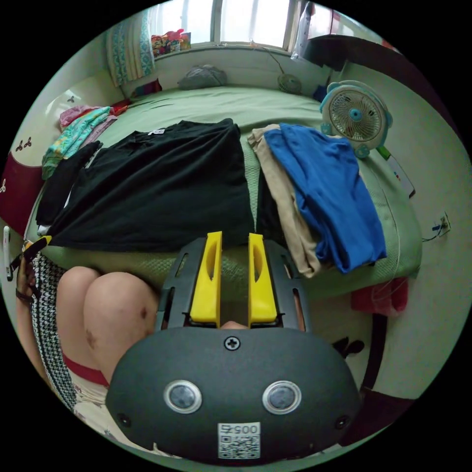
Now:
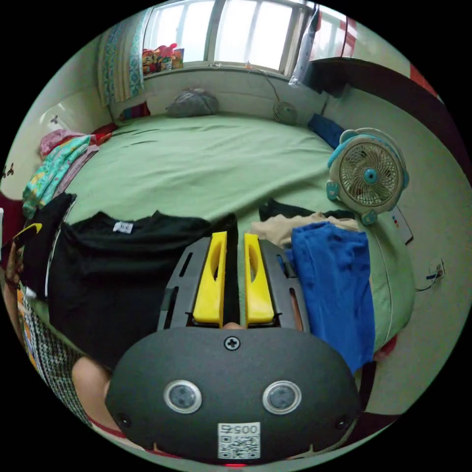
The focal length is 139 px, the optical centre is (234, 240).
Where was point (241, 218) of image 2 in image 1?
[244, 133]
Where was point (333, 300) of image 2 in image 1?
[321, 164]
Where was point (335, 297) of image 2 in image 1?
[323, 164]
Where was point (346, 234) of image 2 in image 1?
[330, 138]
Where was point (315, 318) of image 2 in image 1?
[302, 160]
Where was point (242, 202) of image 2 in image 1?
[245, 124]
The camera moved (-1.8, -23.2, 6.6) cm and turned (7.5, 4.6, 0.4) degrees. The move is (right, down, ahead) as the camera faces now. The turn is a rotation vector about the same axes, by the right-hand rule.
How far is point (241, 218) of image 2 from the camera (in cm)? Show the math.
Match in image 1: (244, 133)
Lens distortion: too large to triangulate
Depth ≈ 34.1 cm
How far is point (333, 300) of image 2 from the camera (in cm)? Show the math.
Match in image 1: (321, 164)
Lens distortion: too large to triangulate
Depth ≈ 19.8 cm
